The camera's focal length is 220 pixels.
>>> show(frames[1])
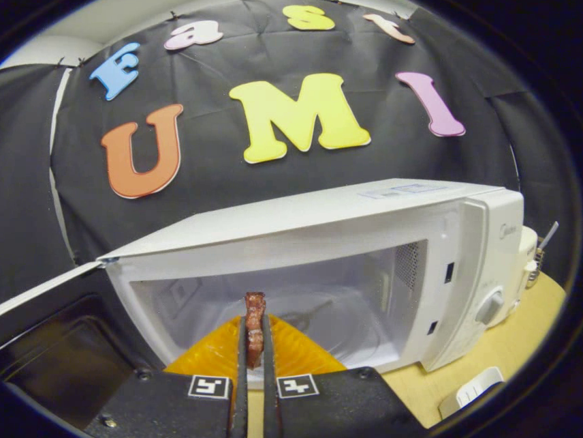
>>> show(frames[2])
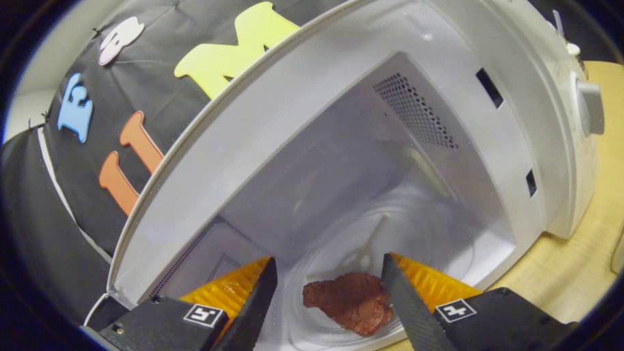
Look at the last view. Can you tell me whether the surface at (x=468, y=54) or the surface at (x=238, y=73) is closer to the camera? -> the surface at (x=468, y=54)
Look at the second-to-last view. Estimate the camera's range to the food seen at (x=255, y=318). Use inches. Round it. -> approximately 5 inches
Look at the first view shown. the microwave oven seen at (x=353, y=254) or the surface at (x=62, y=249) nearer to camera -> the microwave oven seen at (x=353, y=254)
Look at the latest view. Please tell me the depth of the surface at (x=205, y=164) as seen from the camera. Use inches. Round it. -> approximately 3 inches
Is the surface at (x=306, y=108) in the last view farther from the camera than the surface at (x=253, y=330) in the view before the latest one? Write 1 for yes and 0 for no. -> 0
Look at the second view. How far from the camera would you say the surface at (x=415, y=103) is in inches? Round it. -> approximately 4 inches
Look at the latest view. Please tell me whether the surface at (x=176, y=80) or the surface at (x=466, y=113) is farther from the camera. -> the surface at (x=176, y=80)
